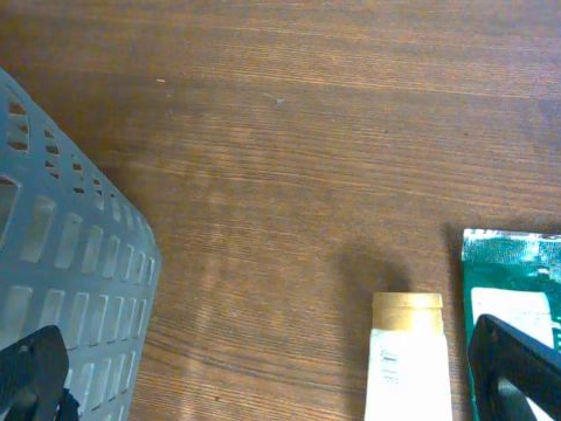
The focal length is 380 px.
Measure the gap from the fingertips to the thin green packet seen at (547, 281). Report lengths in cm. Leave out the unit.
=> 28
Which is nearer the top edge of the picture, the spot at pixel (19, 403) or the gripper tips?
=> the gripper tips
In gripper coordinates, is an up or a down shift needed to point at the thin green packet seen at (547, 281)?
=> down
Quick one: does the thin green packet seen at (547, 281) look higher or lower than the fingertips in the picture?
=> higher
